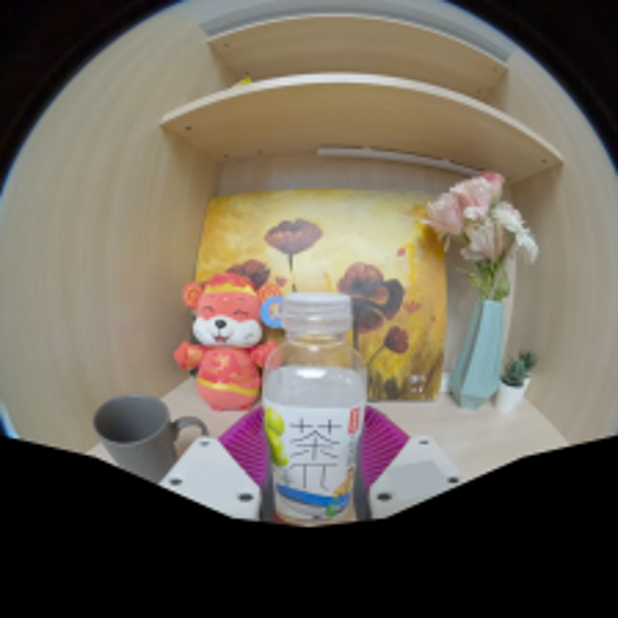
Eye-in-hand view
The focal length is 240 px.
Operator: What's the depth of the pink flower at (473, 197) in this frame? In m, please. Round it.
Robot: about 0.27 m
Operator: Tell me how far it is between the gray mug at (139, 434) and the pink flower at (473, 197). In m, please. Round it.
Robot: about 0.53 m
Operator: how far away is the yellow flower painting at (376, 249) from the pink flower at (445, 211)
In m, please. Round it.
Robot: about 0.15 m
